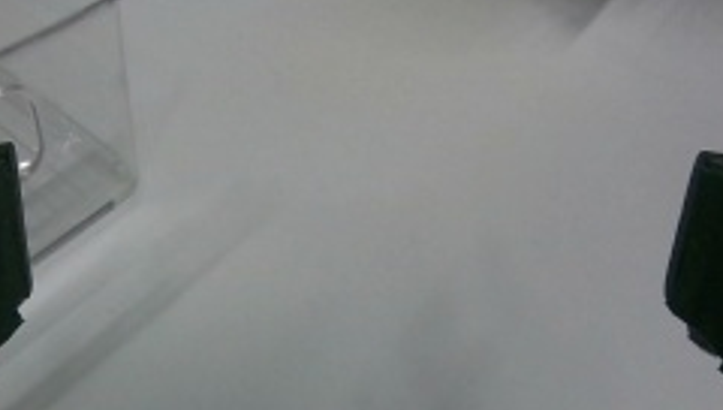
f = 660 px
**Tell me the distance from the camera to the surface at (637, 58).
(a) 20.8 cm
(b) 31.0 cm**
b

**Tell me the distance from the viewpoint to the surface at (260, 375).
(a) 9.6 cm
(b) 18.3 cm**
b

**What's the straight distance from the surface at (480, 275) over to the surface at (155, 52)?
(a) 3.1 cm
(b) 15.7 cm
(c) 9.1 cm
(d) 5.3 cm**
b

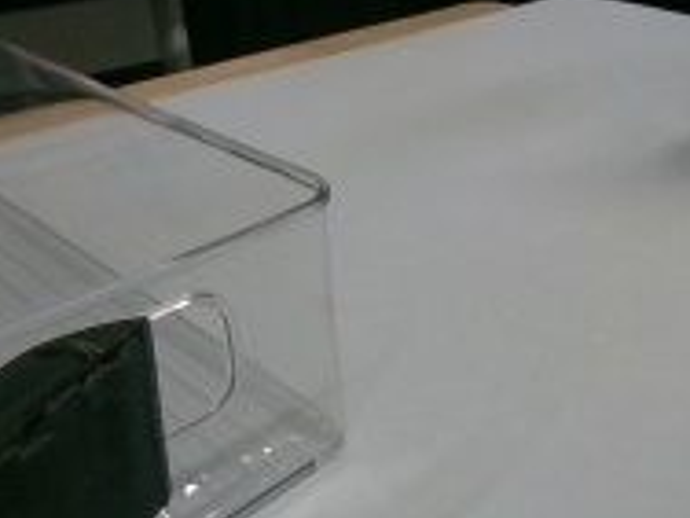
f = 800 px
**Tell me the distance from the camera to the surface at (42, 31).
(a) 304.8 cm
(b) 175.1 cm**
b

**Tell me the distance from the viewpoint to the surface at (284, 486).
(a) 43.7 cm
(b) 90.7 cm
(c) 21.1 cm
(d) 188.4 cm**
c

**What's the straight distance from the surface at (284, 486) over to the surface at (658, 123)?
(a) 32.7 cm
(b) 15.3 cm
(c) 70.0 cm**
a

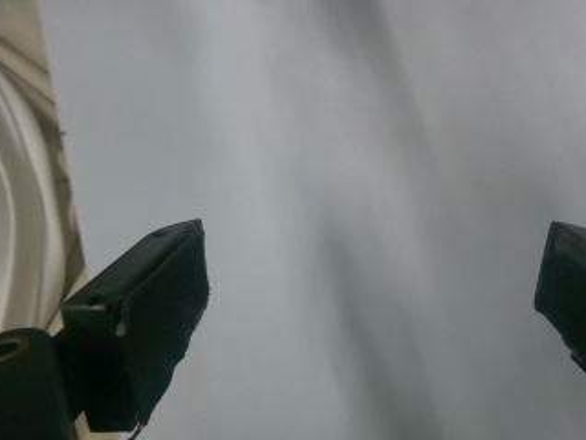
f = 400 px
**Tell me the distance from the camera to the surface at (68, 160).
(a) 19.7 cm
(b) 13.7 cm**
a

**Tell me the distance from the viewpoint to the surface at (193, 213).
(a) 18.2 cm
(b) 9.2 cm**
a

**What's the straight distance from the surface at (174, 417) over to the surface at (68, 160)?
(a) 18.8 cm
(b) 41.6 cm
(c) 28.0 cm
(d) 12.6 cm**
d

